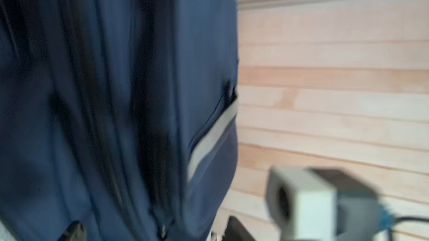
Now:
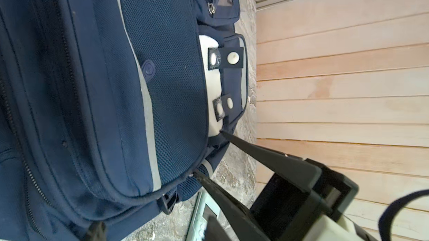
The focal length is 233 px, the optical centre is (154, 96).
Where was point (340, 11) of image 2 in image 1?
[313, 27]
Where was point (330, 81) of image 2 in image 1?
[296, 92]
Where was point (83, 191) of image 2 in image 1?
moved
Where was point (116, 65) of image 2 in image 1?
moved
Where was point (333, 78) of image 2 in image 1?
[298, 90]
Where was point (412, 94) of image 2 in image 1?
[364, 114]
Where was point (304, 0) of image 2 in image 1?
[281, 10]
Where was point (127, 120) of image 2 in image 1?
moved
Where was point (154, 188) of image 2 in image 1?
moved
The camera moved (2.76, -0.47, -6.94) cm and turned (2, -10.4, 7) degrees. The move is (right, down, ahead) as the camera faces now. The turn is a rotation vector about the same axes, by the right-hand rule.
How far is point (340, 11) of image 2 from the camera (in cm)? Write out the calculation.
Same point in image 1: (313, 27)
Lens distortion: small, but non-square pixels can throw off triangulation
Estimated depth ~ 69.8 cm
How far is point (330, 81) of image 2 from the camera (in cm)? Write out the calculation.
Same point in image 1: (296, 92)
Lens distortion: small
With the camera's turn undone = (296, 92) rotated by (-2, 10.4, -7) degrees = (360, 78)
Parallax in x = 360 - 330 = 30 px
Pixels from centre = 360 - 154 = 206 px
Depth = (focal length * move right - pixels from centre * move ahead) / parallax = (233 * 2.76 - 206 * (-6.94)) / 30 = (643.08 - (-1429.64)) / 30 = 2072.72 / 30 = 69.1 cm
